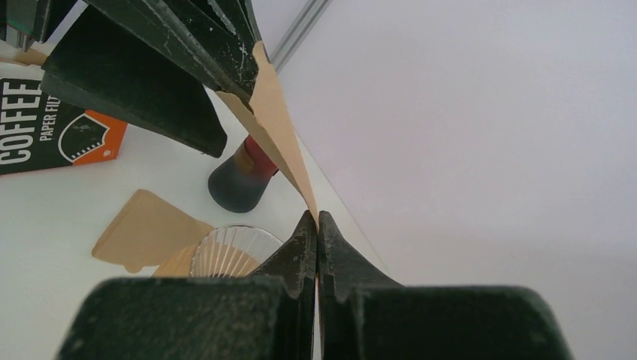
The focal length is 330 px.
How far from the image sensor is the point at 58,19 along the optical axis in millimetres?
109

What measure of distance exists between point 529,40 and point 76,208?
0.690 meters

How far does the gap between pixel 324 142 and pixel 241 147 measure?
0.330 m

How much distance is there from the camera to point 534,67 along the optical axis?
1.709 ft

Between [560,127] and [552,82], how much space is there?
0.073 m

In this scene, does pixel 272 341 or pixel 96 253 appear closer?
pixel 272 341

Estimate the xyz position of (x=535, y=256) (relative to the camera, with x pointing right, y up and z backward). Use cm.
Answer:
(36.2, -13.0, -54.1)

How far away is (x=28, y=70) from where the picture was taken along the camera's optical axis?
0.295m

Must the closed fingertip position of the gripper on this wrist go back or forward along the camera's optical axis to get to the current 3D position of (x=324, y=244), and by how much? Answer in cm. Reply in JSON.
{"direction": "back", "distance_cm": 4.8}

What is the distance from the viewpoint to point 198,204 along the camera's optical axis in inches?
19.07

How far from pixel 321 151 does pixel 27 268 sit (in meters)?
0.580

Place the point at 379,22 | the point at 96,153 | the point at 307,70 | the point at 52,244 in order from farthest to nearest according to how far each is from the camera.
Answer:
the point at 307,70 → the point at 379,22 → the point at 96,153 → the point at 52,244

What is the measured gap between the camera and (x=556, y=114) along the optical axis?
50.9cm

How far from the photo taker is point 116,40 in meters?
0.141

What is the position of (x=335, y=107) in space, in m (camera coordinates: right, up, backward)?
(0.033, 0.169, -0.756)

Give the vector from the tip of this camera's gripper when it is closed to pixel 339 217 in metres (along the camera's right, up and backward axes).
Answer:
(0.043, -0.066, -0.566)

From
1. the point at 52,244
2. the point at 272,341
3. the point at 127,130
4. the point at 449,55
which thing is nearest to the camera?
the point at 272,341

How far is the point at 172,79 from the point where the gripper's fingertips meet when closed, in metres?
0.096

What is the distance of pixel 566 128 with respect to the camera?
504 mm

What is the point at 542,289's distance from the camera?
538 mm

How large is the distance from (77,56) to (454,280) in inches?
25.82

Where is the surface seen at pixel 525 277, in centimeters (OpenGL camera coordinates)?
(35.1, -16.7, -55.1)

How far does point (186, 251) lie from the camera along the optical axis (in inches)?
10.50

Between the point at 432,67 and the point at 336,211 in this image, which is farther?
the point at 336,211

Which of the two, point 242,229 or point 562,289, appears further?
point 562,289

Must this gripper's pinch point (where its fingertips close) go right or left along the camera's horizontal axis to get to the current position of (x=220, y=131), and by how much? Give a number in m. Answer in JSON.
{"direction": "left", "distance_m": 0.051}

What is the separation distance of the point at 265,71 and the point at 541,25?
569 millimetres
